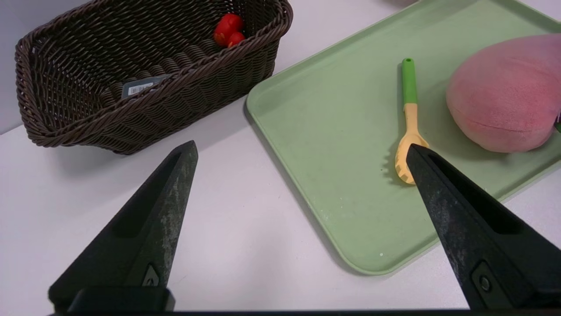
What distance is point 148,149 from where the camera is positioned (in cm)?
36.6

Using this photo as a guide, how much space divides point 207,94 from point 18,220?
0.28 m

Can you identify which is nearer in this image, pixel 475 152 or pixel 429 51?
pixel 475 152

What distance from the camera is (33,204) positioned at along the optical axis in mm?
354

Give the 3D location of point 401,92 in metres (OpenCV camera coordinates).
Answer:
(0.147, -0.081, 0.342)

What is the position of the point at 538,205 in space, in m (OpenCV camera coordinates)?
(0.240, 0.042, 0.260)

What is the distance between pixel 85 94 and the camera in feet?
1.26

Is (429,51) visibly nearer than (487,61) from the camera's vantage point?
No

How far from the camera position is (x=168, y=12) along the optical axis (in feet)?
1.29

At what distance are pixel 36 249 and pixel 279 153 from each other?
0.30 m

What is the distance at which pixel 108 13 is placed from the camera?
1.185ft

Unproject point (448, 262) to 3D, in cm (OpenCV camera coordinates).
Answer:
(15.0, 9.1, 25.0)

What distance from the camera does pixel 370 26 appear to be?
15.40 inches

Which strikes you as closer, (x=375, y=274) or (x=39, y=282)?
(x=375, y=274)

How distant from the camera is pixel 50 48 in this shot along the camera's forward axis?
1.157ft

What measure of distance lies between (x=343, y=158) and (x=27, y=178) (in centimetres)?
41.6

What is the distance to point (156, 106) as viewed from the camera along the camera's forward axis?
29.9cm

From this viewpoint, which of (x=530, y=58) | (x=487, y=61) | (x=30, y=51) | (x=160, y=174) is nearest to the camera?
(x=160, y=174)

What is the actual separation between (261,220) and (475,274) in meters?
0.23

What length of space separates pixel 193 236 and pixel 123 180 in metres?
0.13

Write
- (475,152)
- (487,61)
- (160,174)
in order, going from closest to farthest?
1. (160,174)
2. (487,61)
3. (475,152)

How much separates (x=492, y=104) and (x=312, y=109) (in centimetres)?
18.1

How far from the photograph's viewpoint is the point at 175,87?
0.28 metres
